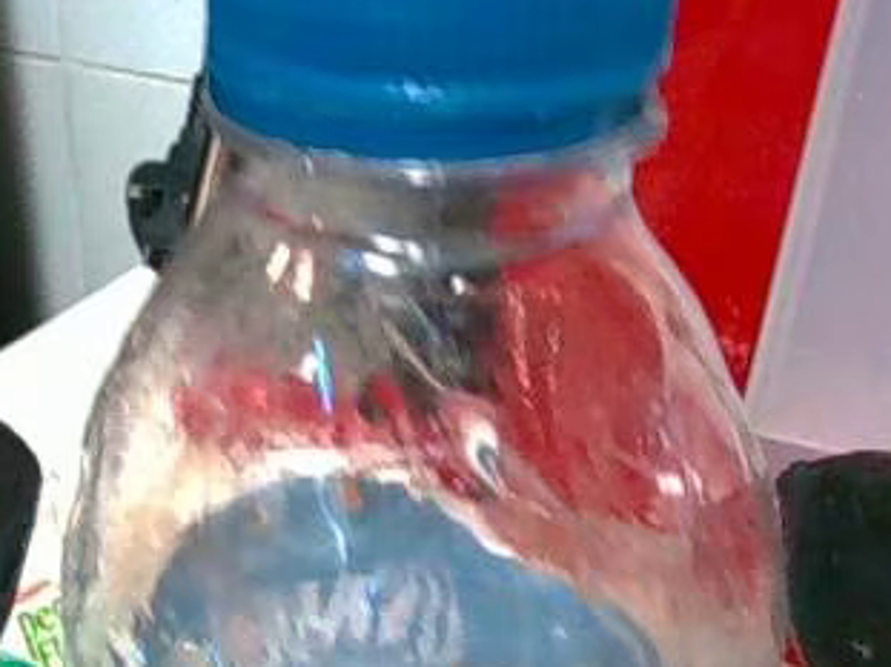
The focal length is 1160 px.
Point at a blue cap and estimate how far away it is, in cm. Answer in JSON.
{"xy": [399, 15], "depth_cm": 6.9}
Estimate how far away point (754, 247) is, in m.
0.21
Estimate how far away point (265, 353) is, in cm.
9.1
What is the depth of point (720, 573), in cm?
9.9
